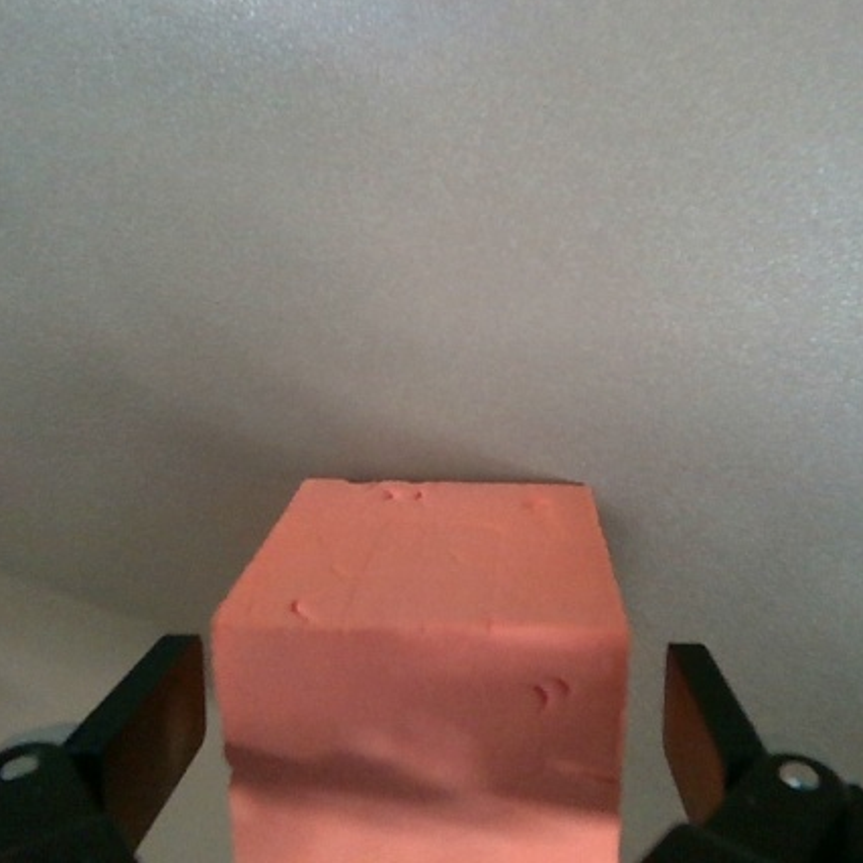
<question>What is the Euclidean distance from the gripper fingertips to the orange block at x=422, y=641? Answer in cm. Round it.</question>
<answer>6</answer>
